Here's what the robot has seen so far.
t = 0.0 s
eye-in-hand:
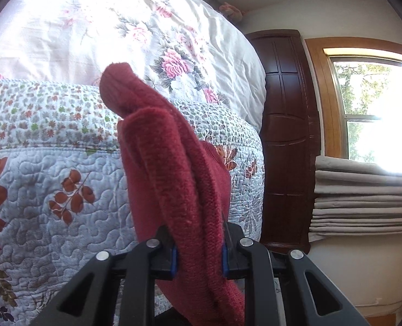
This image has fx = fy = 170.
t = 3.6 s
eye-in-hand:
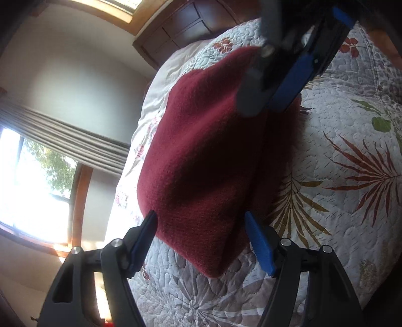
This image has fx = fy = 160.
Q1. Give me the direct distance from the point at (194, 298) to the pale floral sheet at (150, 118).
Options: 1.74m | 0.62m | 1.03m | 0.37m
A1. 1.03m

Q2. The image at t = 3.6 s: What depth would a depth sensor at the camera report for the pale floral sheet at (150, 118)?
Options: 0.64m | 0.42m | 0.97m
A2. 0.97m

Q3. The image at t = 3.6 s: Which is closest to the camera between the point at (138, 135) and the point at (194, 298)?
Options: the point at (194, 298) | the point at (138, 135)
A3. the point at (194, 298)

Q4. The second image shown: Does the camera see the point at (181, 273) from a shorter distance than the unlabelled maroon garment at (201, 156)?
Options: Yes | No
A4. No

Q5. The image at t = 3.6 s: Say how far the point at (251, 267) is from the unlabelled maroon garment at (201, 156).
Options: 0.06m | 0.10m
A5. 0.10m

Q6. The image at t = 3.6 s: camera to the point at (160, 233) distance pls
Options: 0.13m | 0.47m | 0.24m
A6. 0.13m

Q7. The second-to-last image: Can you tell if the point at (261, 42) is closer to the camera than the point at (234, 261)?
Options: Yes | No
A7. No

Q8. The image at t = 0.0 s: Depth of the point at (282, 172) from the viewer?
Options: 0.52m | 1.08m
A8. 1.08m

